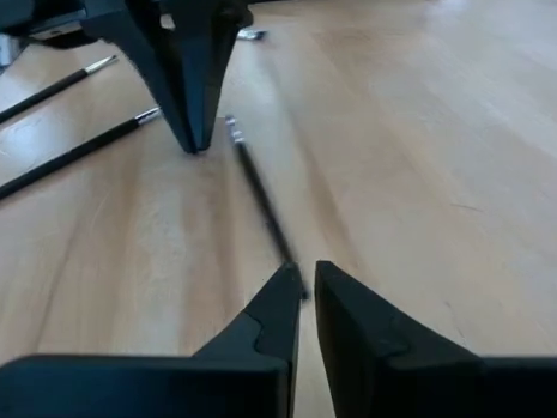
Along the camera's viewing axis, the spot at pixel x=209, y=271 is 15.5 cm out.
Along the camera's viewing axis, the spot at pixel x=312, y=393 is 11.8 cm out.
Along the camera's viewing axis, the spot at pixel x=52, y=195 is 19.6 cm out.
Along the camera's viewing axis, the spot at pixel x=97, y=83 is 30.0 cm out.
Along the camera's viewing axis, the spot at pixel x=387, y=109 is 24.4 cm out.
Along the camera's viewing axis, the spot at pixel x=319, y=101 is 25.7 cm out.
